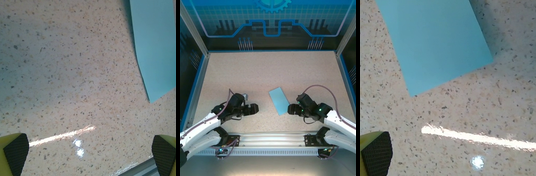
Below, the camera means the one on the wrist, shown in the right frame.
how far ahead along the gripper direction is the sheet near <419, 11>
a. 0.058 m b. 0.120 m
b. 0.120 m
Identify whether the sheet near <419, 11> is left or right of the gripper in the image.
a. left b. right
a. left
